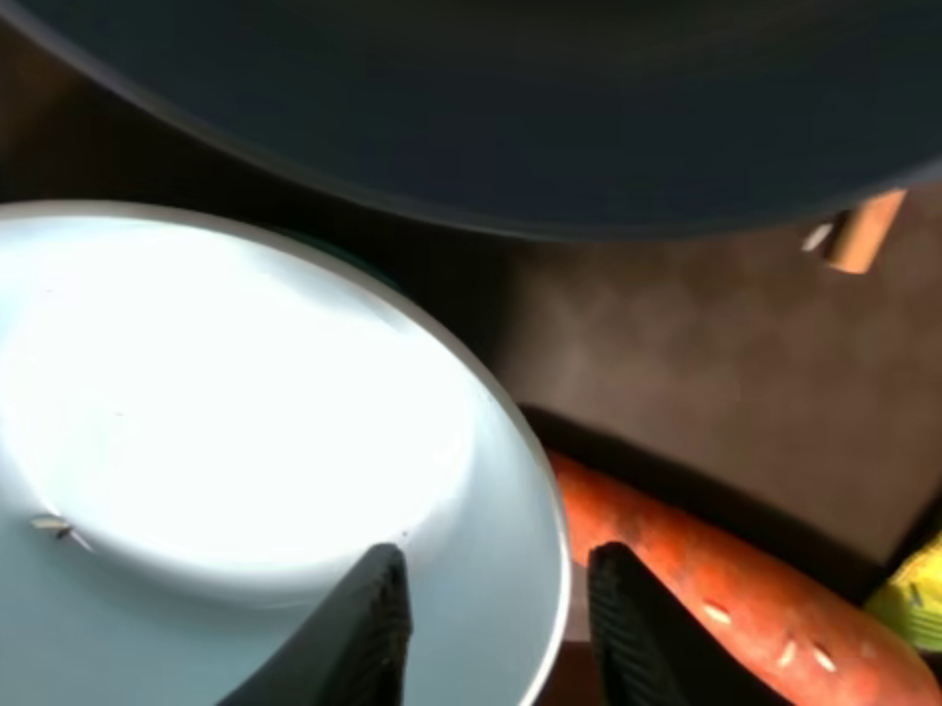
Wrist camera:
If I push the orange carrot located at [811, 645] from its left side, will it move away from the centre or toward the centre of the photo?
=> away from the centre
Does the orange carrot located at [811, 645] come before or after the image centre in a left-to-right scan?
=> after
